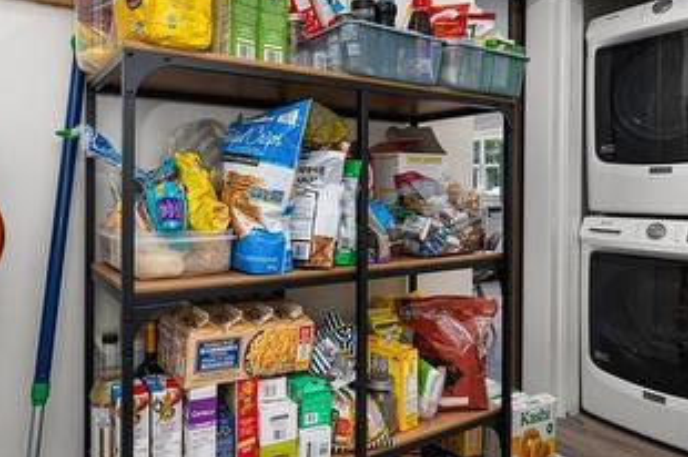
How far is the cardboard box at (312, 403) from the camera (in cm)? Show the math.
Opposite edges: (309, 372), (309, 428)
Physical size ≈ 12.3 cm
Size in pixels = 428 − 372 = 56 px
Focal length ≈ 550 px
Distance = focal length × physical size / size in pixels = 550 × 12.3 / 56 = 120.8 cm
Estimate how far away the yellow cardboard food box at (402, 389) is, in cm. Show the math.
Opposite edges: (395, 339), (396, 433)
Physical size ≈ 23.7 cm
Size in pixels = √((396 − 395)² + (433 − 339)²) = 94 px
Distance = focal length × physical size / size in pixels = 550 × 23.7 / 94 = 138.7 cm
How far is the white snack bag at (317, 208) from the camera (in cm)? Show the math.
Opposite edges: (322, 149), (311, 268)
Physical size ≈ 26.8 cm
Size in pixels = √((322 − 311)² + (268 − 149)²) = 120 px
Distance = focal length × physical size / size in pixels = 550 × 26.8 / 120 = 122.8 cm
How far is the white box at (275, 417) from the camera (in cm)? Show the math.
Opposite edges: (277, 395), (277, 444)
Physical size ≈ 10.4 cm
Size in pixels = 444 − 395 = 49 px
Distance = focal length × physical size / size in pixels = 550 × 10.4 / 49 = 116.7 cm
